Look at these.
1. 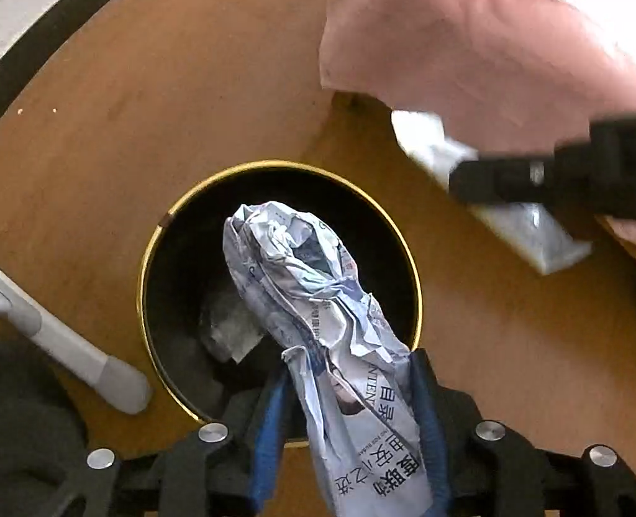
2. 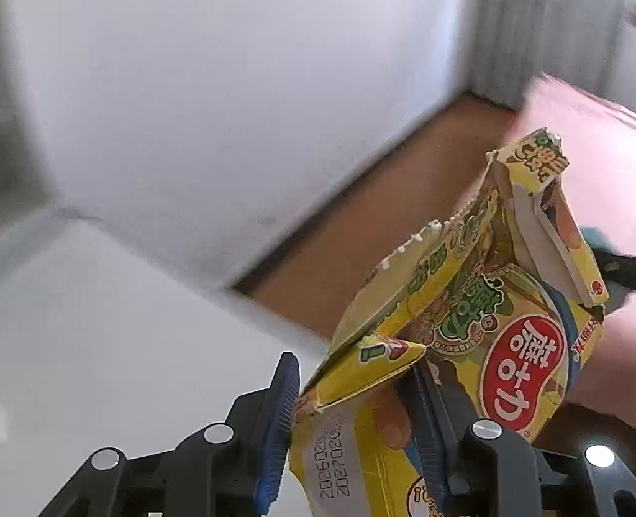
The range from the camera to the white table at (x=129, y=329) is 244 millimeters.
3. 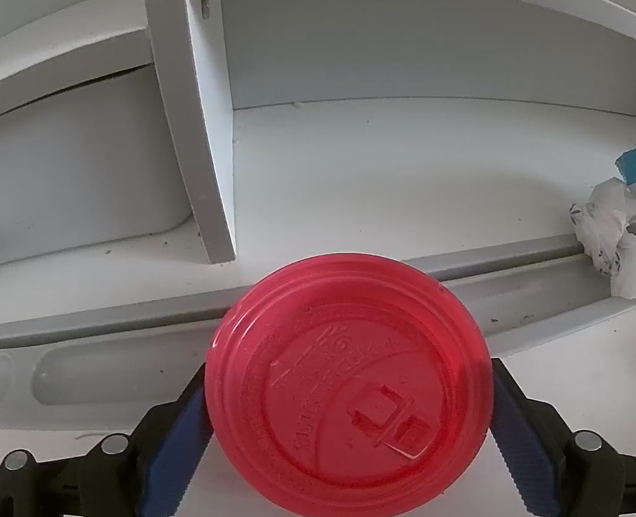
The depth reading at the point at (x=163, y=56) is 99 millimeters.
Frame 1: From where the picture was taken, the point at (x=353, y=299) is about 117 millimeters away.
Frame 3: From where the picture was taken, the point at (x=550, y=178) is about 215 millimeters away.
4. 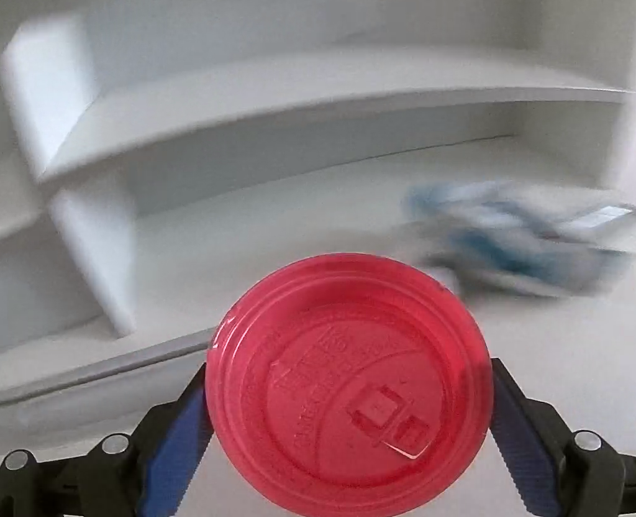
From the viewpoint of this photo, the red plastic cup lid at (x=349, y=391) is 111 millimeters away.
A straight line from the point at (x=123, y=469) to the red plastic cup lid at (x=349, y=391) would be 69 millimeters long.
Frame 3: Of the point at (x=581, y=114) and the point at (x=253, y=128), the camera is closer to the point at (x=253, y=128).
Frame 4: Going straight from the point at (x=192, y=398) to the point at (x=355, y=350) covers 52 millimeters.
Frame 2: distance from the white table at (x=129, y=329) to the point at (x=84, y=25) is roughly 505 millimeters
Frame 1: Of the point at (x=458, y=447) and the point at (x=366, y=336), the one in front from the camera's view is the point at (x=458, y=447).
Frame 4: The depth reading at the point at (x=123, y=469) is 69 millimeters.
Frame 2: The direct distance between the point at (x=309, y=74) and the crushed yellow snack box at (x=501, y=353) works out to 1018 millimeters.
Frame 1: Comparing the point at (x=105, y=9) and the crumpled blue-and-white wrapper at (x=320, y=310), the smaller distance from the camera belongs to the crumpled blue-and-white wrapper at (x=320, y=310).
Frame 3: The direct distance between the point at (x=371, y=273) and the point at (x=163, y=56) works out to 93 millimeters.
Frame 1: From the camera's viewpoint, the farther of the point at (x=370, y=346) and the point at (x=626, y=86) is the point at (x=626, y=86).
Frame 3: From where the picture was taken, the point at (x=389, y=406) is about 98 millimeters away.
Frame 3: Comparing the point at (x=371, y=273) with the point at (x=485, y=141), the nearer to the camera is the point at (x=371, y=273).
